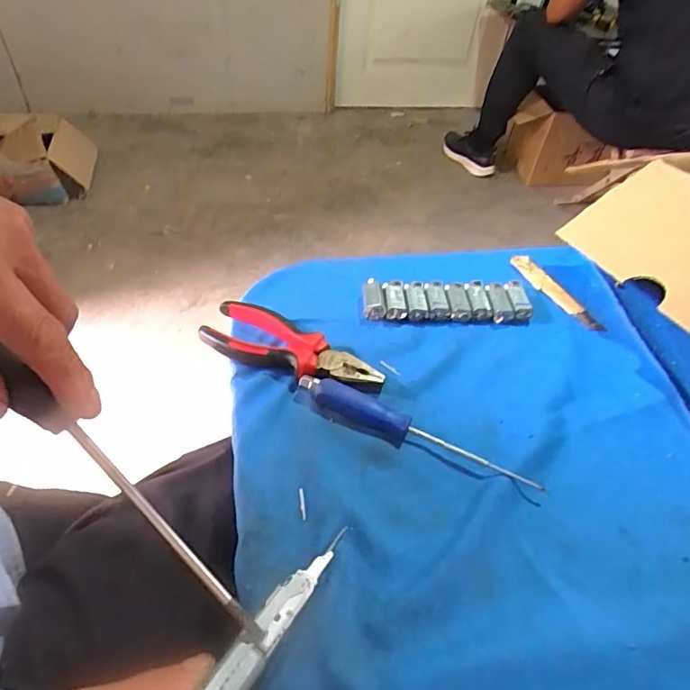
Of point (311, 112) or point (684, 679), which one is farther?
point (311, 112)

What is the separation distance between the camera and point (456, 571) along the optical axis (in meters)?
0.318

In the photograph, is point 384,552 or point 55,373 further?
point 384,552

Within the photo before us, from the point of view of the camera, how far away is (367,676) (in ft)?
0.901

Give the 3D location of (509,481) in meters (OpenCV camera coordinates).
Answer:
(0.117, 0.097, 0.360)

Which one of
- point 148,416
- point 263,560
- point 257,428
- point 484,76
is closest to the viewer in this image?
point 263,560

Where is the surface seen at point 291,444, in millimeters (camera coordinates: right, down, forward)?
(-39, 73, 371)

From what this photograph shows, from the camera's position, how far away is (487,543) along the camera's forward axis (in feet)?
1.090

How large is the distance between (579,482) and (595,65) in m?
1.522

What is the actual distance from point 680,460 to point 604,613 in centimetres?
15.1

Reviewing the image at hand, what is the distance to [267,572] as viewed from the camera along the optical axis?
312mm

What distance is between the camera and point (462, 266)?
54.0cm

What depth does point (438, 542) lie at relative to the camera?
1.082 ft

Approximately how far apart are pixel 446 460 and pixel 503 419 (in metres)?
0.064

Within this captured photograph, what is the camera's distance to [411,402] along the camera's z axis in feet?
1.339

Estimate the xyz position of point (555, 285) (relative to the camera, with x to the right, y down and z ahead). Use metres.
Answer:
(0.217, -0.062, 0.521)

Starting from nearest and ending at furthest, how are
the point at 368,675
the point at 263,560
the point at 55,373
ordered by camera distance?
the point at 55,373
the point at 368,675
the point at 263,560

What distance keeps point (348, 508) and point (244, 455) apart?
3.35 inches

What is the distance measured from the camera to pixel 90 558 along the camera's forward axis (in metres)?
0.359

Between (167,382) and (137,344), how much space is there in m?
0.139

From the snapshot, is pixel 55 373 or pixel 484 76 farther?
pixel 484 76

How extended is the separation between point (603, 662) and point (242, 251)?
4.654 ft

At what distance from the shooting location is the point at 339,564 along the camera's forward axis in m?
0.313
